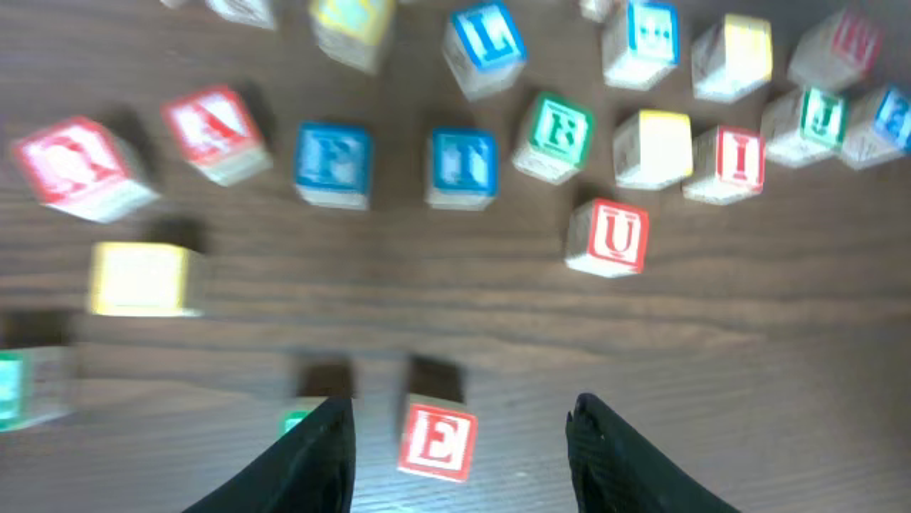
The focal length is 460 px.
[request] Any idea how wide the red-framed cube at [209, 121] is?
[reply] 3.3 cm
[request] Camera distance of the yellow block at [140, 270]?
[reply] 19.0 cm
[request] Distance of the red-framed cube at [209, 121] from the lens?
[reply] 20.3 cm
